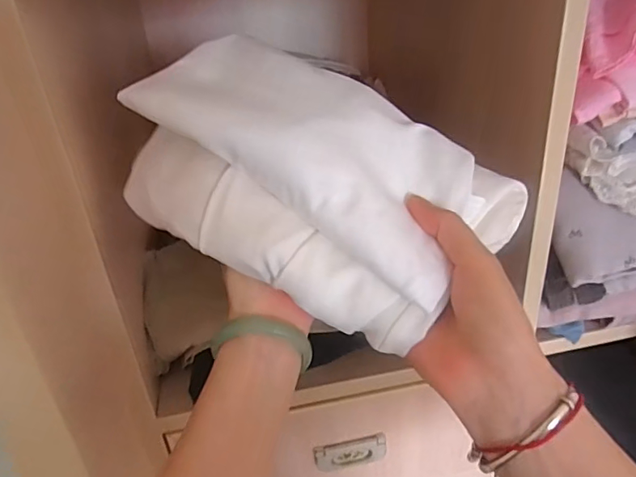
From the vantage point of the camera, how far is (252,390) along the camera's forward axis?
0.301m

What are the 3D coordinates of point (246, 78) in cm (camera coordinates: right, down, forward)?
(-5.0, -11.1, 33.6)

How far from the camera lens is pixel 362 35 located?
0.798 m

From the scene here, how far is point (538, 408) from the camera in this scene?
0.798 feet

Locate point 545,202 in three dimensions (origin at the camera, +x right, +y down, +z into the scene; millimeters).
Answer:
(192, -30, 410)

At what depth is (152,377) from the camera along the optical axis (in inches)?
18.16

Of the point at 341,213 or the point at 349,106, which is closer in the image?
the point at 341,213

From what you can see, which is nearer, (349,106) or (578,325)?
(349,106)

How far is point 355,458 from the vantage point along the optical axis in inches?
19.93

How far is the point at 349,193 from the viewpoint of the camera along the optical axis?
0.288 metres

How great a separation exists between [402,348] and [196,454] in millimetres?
138

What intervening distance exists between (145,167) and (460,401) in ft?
0.855

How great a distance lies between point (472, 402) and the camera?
257mm

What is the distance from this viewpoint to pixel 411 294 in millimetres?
273

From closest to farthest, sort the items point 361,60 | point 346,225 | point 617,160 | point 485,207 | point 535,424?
point 535,424 < point 346,225 < point 485,207 < point 617,160 < point 361,60

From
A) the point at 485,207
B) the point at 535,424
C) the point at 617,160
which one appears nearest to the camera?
the point at 535,424

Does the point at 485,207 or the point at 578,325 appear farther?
the point at 578,325

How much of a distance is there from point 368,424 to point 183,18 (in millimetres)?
623

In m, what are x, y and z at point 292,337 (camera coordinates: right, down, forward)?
(-0.017, 0.066, 0.322)

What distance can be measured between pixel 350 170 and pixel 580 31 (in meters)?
0.207

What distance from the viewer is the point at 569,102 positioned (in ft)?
1.221

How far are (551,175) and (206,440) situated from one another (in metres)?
0.329

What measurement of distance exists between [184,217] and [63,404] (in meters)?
0.153
